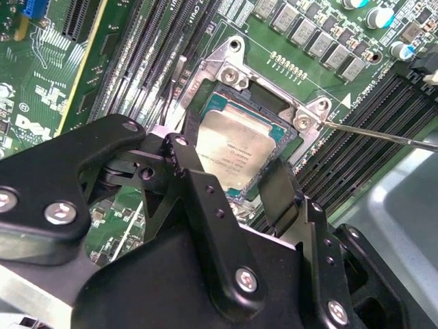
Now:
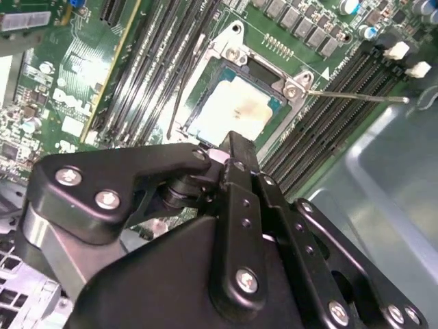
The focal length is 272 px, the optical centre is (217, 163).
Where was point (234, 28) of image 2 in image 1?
[232, 44]
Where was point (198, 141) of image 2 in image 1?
hidden
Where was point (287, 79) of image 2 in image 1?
[298, 108]
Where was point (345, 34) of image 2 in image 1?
[373, 53]
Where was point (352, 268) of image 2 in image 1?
on the gripper
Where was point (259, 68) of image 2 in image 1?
[264, 93]
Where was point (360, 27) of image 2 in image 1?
[393, 43]
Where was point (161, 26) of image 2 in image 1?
[140, 42]
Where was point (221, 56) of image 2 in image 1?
[216, 79]
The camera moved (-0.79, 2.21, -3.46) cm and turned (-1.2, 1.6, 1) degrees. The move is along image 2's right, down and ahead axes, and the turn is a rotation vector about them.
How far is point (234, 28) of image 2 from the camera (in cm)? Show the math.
In image 1: (232, 44)
Lens distortion: small
Without the rotation = (232, 44) rotated by (1.2, -1.6, -1) degrees = (222, 37)
Shift in x = 222 - 234 = -12 px
Pixels from centre = 222 - 217 = 5 px
Depth = (focal length * move right - pixels from centre * move ahead) / shift = (272 * (-0.79) - 5 * (-3.46)) / (-12) = (-214.88 - (-17.3)) / (-12) = -197.58 / (-12) = 16.5 cm
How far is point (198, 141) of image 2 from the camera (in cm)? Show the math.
In image 1: hidden, so can't triangulate
Depth ≈ 20.1 cm
